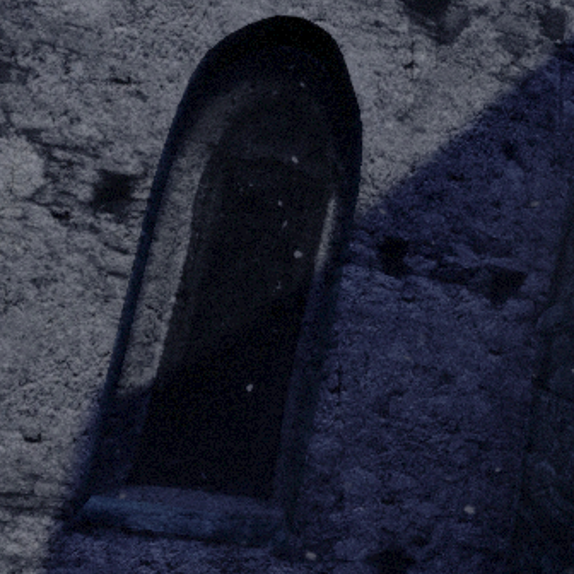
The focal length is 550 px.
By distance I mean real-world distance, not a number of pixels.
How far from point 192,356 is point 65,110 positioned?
1388 mm

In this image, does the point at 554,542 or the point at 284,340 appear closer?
the point at 554,542

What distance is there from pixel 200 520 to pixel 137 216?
163 centimetres

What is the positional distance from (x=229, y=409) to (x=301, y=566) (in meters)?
0.92

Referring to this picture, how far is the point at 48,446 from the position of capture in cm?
270

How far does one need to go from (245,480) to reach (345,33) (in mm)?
2516

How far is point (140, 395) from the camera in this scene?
10.1 feet

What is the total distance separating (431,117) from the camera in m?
2.95

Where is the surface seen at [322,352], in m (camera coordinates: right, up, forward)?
(0.20, -0.37, 2.99)

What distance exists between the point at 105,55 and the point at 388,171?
1517mm

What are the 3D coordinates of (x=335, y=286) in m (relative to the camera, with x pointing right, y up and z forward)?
(0.28, 0.00, 3.00)

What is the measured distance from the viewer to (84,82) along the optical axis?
2807 millimetres

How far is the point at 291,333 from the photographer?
3174mm

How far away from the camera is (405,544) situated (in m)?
2.81

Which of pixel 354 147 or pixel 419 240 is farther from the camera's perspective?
pixel 354 147

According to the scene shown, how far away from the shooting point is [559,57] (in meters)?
3.04

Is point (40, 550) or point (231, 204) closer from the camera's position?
point (40, 550)

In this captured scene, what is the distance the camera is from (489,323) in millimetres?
2920

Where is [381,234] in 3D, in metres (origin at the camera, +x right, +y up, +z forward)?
(0.51, 0.27, 2.89)

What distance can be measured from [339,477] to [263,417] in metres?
0.58

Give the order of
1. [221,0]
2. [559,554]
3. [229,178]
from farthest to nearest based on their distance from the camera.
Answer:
1. [229,178]
2. [221,0]
3. [559,554]

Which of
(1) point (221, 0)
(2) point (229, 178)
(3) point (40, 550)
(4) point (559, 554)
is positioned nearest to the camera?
(4) point (559, 554)

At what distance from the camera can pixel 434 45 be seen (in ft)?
9.76
